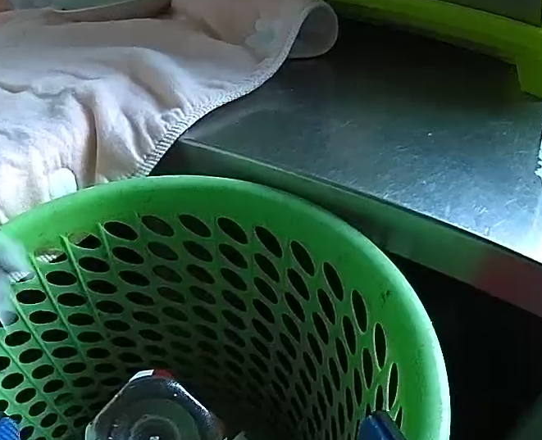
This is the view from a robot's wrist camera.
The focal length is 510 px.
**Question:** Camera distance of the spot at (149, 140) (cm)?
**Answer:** approx. 30.4 cm

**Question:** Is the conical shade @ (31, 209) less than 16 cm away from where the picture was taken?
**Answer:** I can't spot any conical shade.

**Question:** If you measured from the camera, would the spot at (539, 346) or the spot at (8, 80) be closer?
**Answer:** the spot at (539, 346)

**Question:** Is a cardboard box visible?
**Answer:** nope

